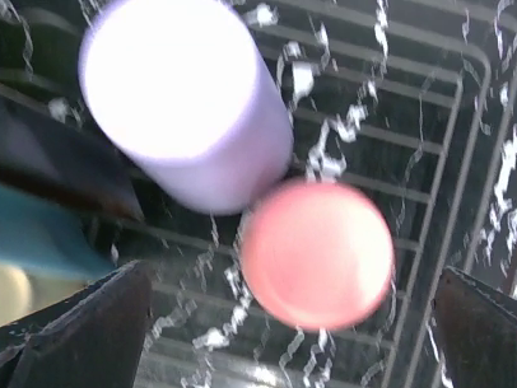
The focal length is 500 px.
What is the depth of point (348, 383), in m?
0.317
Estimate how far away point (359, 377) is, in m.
0.318
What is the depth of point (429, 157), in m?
0.324
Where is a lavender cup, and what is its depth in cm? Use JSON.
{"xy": [180, 90], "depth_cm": 16.8}
